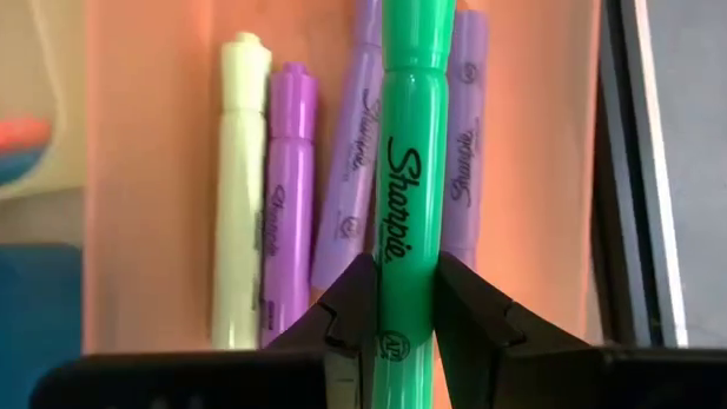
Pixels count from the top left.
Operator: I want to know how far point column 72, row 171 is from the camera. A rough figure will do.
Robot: The depth is 15 cm.
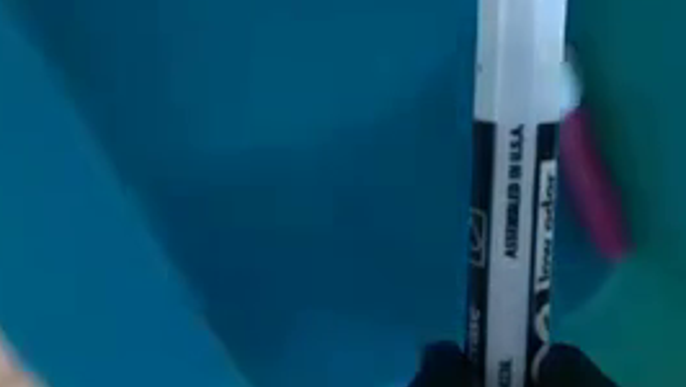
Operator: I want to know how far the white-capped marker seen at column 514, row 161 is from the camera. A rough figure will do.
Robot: The depth is 9 cm.
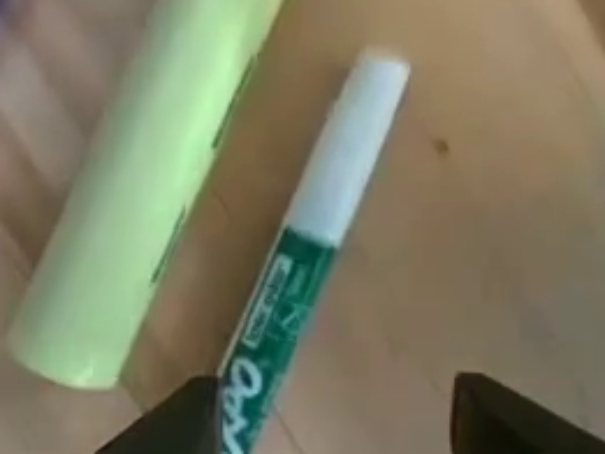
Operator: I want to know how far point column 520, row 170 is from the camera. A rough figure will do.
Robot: The depth is 13 cm.
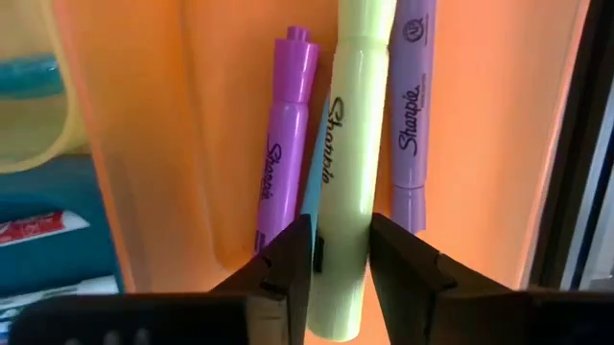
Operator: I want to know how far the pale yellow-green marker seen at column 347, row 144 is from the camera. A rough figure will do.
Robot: The depth is 9 cm.
